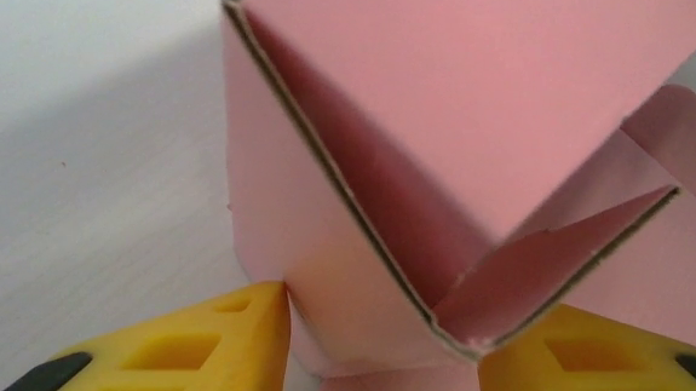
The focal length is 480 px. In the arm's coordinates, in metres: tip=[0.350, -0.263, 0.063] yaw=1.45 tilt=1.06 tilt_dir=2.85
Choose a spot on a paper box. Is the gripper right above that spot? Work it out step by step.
Paper box: at (426, 86)
Going straight down, the gripper lands at: (393, 305)
Gap right in the image ≈ -0.010 m (measured in the arm's xy plane; from this camera angle, the point appears right of the landing spot)
Gap up in the image ≈ 0.014 m
Image right, in the arm's axes = (cos(yaw), sin(yaw)) = (cos(1.45), sin(1.45)) = (0.121, 0.993)
Image up, in the arm's axes = (-sin(yaw), cos(yaw)) = (-0.993, 0.121)
Move = gap right × image right + gap up × image up = -0.010 × (0.121, 0.993) + 0.014 × (-0.993, 0.121) = (-0.015, -0.008) m
Goal = tip + move = (0.350, -0.263) + (-0.015, -0.008) = (0.335, -0.271) m
Distance to move = √((-0.015)² + (-0.008)²) = 0.017 m
Lined up (within 0.02 m)? 0.017 < 0.02, so yes
